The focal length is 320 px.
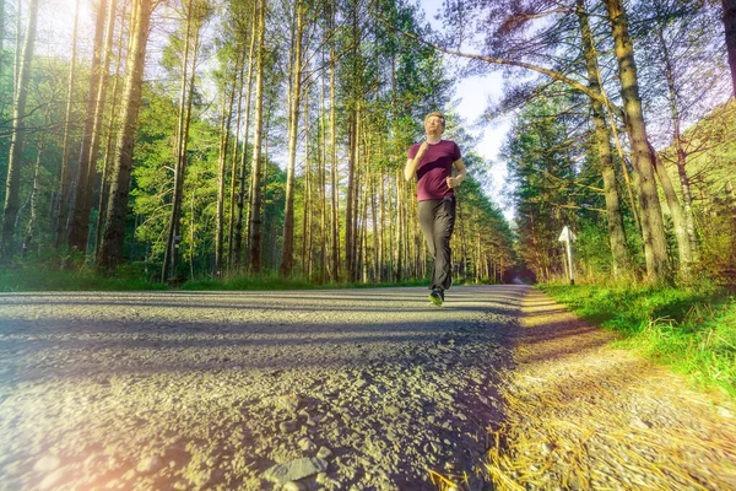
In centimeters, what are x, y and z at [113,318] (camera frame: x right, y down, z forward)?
(-189, 54, 240)

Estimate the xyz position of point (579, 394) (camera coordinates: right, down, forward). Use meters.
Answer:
(0.92, 0.65, 1.41)

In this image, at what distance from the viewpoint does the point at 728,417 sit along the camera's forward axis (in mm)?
1197

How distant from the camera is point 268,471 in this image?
27.6 inches

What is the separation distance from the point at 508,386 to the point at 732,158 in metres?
12.7

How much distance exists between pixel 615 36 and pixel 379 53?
10.7 metres

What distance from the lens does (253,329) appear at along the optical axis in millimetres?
2258

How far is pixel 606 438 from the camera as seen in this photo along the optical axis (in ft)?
3.34

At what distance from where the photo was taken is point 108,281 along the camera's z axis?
21.5 ft

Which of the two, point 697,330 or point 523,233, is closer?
point 697,330

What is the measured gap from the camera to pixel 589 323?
12.2 ft

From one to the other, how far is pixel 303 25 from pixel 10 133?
400 inches

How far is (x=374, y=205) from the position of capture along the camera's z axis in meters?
24.4

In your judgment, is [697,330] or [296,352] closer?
[296,352]

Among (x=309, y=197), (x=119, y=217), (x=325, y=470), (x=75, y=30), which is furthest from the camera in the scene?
(x=309, y=197)

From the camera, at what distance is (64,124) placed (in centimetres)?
477

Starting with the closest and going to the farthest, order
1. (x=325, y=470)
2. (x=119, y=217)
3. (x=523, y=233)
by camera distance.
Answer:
1. (x=325, y=470)
2. (x=119, y=217)
3. (x=523, y=233)

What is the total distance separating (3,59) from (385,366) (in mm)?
13782

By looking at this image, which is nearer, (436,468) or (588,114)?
(436,468)

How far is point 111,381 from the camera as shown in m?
1.16

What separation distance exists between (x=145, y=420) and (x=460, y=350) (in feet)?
5.19

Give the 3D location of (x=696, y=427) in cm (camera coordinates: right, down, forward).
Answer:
(113, 63, 111)

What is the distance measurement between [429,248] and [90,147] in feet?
42.5
